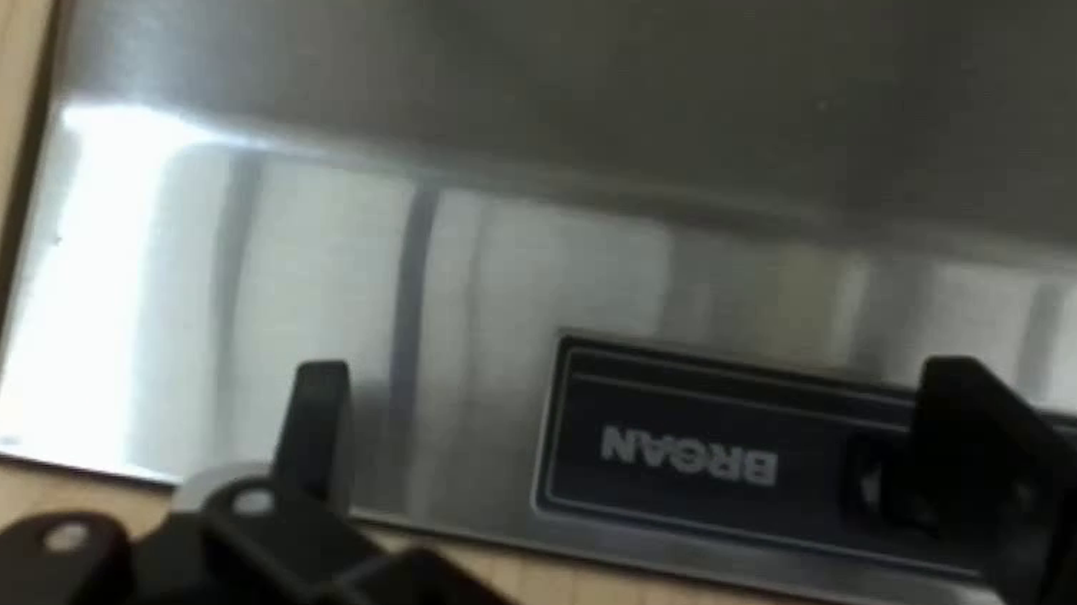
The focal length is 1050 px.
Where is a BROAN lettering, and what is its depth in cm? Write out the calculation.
Pixel: (737, 464)
Opposite edges: (600, 441), (777, 470)
Span in the image = √((777 - 600)² + (470 - 441)²) = 179 px
Real span ≈ 3.0 cm
Distance from the camera = focal length · real span / span in the image = 1050 · 3.0 / 179 = 17.6 cm
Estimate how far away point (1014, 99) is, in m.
0.179
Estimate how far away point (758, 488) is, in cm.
17.5
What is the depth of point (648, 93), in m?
0.182
